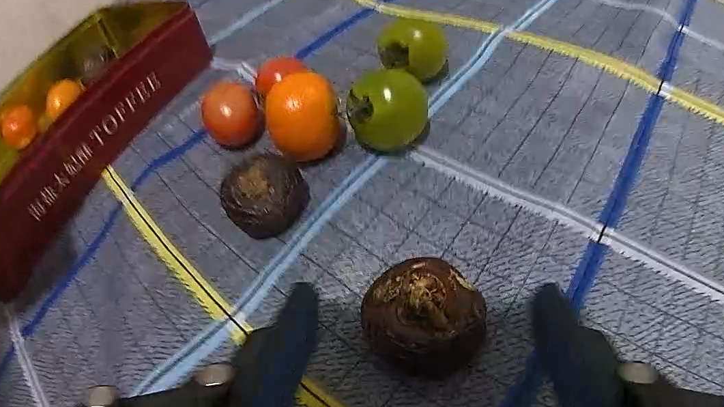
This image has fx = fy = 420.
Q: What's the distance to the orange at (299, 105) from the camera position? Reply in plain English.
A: The depth of the orange at (299, 105) is 0.169 m.
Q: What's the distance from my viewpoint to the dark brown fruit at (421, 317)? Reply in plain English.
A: The picture puts the dark brown fruit at (421, 317) at a depth of 0.116 m.
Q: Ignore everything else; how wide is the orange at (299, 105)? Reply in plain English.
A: The estimated width of the orange at (299, 105) is 0.032 m.
